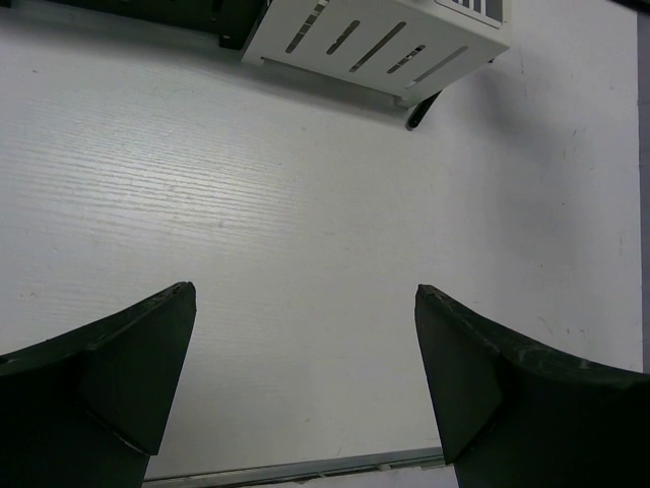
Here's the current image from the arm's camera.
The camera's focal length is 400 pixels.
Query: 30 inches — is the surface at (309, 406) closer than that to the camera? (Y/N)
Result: Y
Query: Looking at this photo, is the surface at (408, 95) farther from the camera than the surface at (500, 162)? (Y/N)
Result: N
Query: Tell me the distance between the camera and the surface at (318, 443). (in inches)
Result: 14.3 inches
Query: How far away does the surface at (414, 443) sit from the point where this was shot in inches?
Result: 16.1 inches
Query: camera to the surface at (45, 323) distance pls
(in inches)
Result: 11.0 inches
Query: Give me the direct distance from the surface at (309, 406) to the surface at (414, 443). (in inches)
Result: 5.2 inches
